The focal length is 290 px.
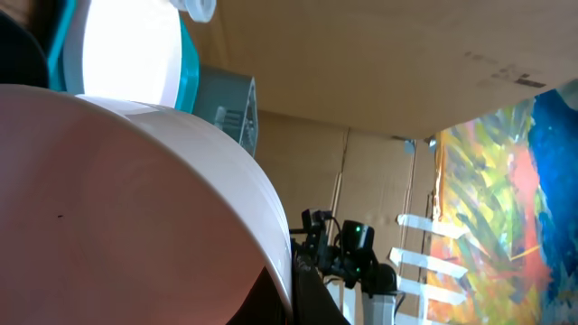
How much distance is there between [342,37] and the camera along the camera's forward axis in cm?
62.4

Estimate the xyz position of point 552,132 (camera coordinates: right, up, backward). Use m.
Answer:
(1.156, 0.137, -1.279)

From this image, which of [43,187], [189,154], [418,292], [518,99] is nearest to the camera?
[189,154]

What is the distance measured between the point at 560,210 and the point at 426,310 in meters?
0.723

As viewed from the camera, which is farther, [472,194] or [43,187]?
[472,194]

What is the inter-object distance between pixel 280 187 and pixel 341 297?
482 mm

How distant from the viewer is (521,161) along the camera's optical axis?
1249 mm

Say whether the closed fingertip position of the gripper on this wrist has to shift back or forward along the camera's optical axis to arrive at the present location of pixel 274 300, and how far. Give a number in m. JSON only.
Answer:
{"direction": "back", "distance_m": 0.032}

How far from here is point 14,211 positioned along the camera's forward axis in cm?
10.1

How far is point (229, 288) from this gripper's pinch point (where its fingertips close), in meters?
0.035

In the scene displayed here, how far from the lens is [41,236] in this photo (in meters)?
0.107

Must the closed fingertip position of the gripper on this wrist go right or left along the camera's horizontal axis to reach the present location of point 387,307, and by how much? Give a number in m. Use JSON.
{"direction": "right", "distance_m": 0.205}

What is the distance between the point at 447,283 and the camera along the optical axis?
3.768ft

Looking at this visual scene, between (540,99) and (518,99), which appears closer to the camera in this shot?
(518,99)

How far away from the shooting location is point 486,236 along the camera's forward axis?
3.898ft

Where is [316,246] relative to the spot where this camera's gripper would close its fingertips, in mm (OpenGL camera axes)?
(52, -127, -476)

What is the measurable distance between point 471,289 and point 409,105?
0.809 meters

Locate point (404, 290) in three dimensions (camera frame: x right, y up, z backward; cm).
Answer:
(44.4, -49.4, -113.5)

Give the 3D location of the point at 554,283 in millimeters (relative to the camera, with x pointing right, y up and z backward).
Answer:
(1077, -491, -1183)

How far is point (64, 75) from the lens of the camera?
19.5cm

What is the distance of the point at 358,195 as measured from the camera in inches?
46.38

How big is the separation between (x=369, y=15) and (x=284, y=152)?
2.301 ft

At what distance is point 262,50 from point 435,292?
43.20 inches

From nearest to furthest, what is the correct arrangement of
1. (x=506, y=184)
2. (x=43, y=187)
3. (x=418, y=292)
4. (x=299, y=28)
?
(x=43, y=187) < (x=299, y=28) < (x=418, y=292) < (x=506, y=184)

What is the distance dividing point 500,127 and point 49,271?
1.548 metres

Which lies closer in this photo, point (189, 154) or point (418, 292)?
point (189, 154)

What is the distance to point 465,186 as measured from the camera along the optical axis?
1214 millimetres
